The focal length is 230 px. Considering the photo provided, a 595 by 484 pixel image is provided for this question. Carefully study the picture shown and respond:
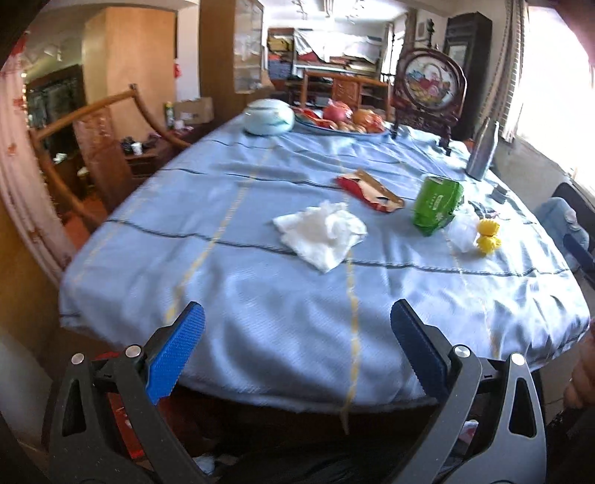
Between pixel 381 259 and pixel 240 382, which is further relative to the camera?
pixel 381 259

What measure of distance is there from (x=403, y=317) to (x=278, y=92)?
160.20 inches

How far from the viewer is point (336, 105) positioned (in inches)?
24.80

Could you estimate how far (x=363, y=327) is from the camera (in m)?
0.178

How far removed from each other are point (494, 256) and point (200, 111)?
2.395 m

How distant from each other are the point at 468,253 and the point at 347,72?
15.958ft

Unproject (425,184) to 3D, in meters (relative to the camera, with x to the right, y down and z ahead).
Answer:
(0.176, -0.075, 0.278)

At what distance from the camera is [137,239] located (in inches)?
8.94

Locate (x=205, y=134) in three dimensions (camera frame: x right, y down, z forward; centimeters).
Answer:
(-93.5, -104.3, 198.6)

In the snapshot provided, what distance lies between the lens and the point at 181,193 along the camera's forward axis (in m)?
0.308

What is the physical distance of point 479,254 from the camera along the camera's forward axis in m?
0.255

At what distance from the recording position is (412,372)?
0.147 m

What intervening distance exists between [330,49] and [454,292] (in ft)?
16.430

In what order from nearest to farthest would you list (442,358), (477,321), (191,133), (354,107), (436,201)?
1. (442,358)
2. (477,321)
3. (436,201)
4. (354,107)
5. (191,133)

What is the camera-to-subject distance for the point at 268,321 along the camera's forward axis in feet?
0.571

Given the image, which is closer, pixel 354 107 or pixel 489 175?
pixel 489 175

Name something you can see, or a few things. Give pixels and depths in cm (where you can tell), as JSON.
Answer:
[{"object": "blue tablecloth", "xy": [260, 297], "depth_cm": 19.0}, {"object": "crumpled tissue", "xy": [322, 233], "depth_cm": 26.1}, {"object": "worktop", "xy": [297, 327], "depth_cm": 17.3}, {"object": "red bin", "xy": [118, 406]}, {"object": "green packet", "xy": [437, 206], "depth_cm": 26.1}]

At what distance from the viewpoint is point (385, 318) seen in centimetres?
18.5
